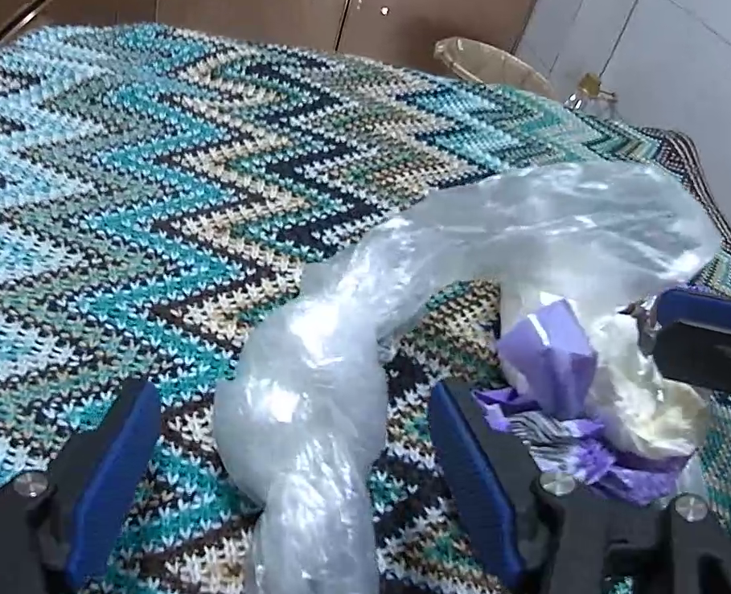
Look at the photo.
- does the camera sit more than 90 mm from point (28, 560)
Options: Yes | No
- No
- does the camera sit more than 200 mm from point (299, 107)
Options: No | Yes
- Yes
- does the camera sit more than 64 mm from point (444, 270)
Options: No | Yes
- Yes
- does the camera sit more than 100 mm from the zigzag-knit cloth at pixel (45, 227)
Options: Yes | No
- Yes
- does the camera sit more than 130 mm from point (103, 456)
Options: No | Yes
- No
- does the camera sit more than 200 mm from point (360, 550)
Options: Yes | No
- No
